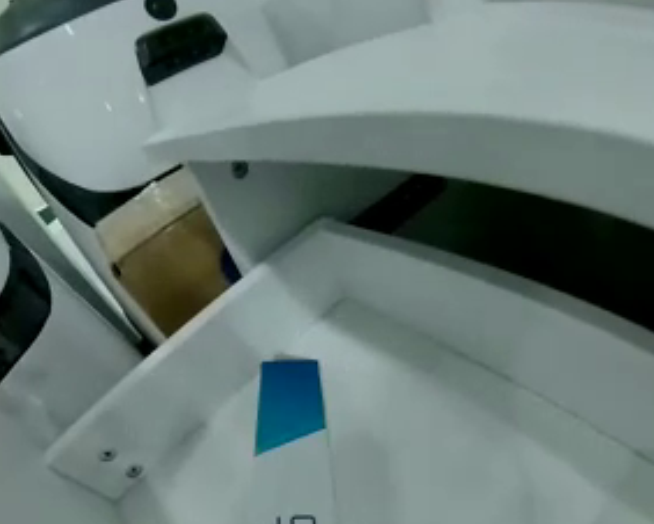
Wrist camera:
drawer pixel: x=555, y=478
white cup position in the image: No white cup in this image
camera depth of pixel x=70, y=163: 52 cm
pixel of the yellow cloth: Yellow cloth not visible
